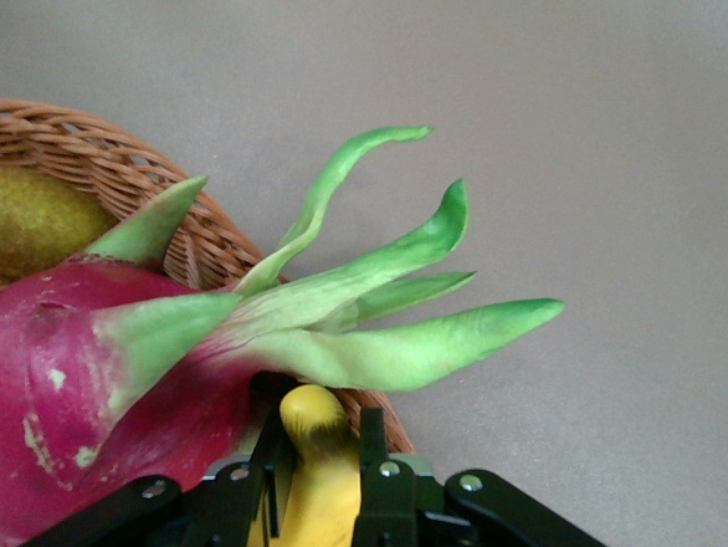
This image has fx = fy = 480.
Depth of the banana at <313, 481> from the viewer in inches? 5.3 inches
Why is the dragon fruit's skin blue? It isn't blue; the dragon fruit's skin is pinkish red with green tips.
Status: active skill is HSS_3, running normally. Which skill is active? HSS_3
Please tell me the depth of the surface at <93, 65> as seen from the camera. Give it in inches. 11.3 inches
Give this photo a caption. A black gripper reaches for a yellow fruit beside a dragon fruit in a wicker basket.
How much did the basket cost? Can't tell from the photo.
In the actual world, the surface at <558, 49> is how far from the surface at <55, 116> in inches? 10.8 inches
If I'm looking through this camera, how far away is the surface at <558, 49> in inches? 11.4 inches
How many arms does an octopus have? Eight arms.
